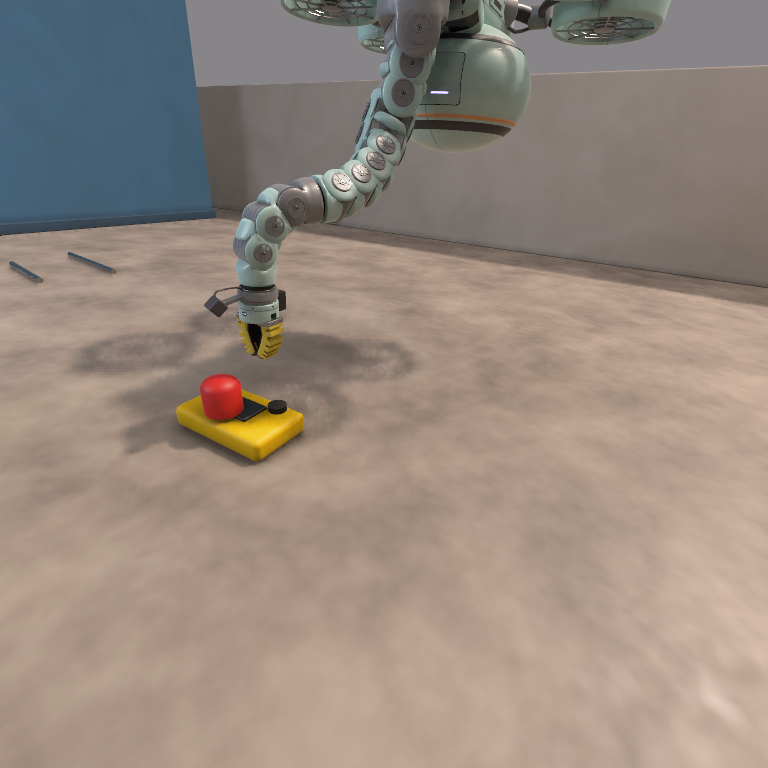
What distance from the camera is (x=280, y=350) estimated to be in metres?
1.15

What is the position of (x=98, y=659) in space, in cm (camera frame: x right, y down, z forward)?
(-30.0, 28.9, 43.2)

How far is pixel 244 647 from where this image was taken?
1.479ft

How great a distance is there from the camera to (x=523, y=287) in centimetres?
195.8

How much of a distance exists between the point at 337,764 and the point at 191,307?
1.38 meters

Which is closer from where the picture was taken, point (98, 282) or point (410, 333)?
point (410, 333)

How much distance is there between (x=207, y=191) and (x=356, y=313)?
8.771ft

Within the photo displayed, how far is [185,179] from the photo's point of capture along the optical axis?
318.3 cm

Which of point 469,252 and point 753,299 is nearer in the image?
point 753,299

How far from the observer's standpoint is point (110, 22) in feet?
8.22

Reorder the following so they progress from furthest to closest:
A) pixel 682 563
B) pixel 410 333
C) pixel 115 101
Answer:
pixel 115 101, pixel 410 333, pixel 682 563

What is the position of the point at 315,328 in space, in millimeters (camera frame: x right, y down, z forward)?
(-220, -178, 1321)

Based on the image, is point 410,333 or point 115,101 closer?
point 410,333

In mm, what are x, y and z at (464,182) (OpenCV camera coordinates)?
(556, -1391, 2841)

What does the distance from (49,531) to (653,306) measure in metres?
2.11

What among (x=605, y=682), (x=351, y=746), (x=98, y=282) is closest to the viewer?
(x=351, y=746)

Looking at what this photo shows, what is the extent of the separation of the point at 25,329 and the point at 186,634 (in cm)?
116.8

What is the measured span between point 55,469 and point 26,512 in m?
0.10

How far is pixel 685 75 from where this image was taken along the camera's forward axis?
82.90 inches

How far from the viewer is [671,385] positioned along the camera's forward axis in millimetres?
1100

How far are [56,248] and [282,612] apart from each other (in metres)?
2.46

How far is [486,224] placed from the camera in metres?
2.87

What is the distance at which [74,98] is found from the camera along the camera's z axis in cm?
246.1
